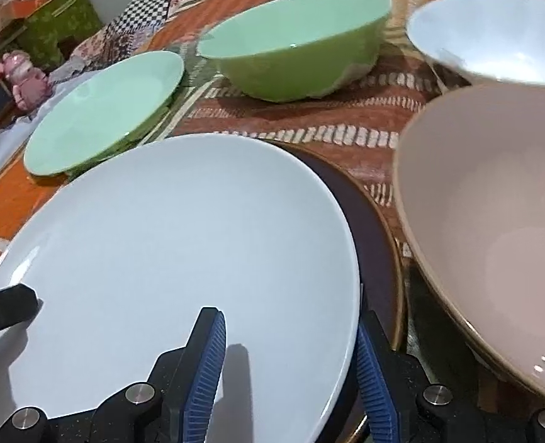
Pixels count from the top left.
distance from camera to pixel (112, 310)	16.2 centimeters
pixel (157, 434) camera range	6.8 centimeters
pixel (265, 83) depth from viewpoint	23.8 centimeters
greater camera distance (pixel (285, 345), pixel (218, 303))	pixel (218, 303)
